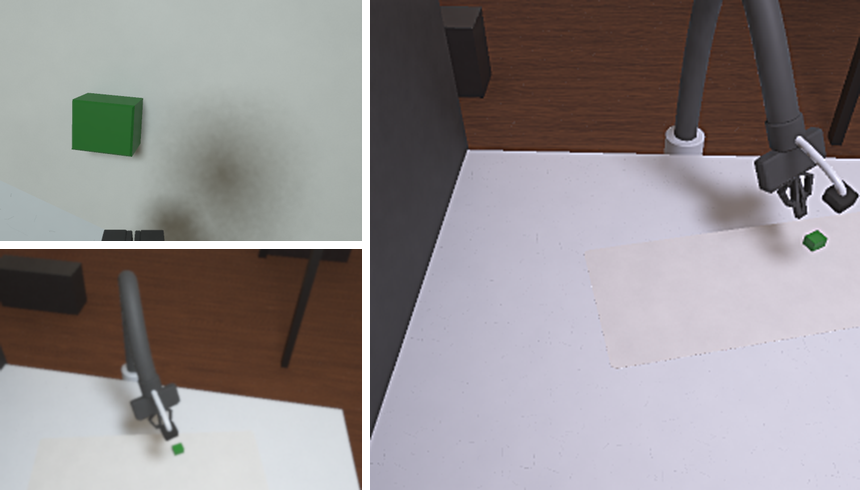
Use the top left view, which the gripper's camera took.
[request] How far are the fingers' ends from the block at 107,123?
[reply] around 6.0 cm
